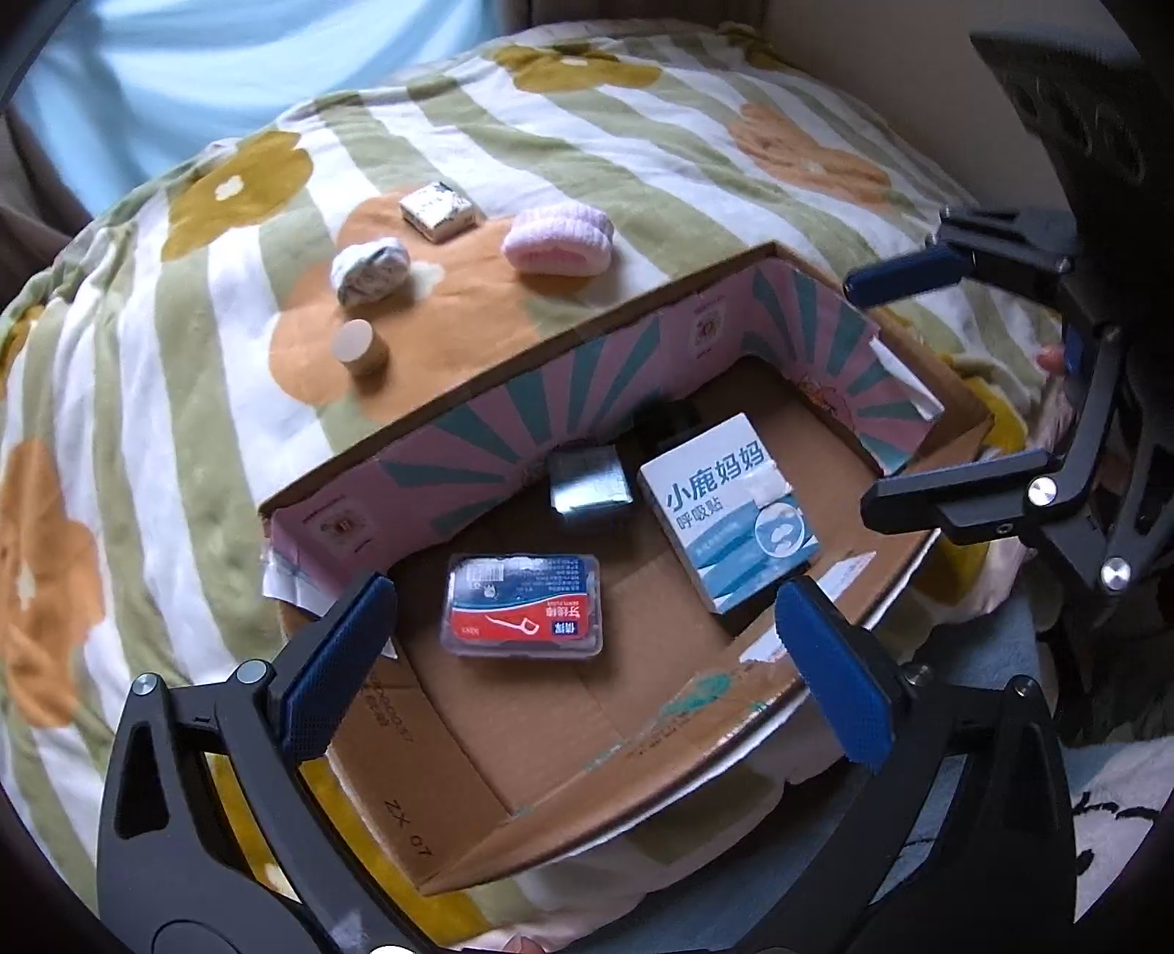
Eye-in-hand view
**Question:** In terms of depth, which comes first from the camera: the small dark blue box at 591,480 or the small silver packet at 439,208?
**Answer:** The small dark blue box.

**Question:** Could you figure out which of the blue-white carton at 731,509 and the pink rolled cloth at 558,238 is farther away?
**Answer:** The pink rolled cloth.

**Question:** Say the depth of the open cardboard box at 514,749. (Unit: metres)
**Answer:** 0.199 metres.

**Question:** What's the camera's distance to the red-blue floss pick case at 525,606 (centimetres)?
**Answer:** 21.2 centimetres.

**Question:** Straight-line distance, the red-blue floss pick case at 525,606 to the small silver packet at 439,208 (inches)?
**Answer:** 13.8 inches.

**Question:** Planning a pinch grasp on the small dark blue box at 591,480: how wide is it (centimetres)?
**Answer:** 4.1 centimetres.

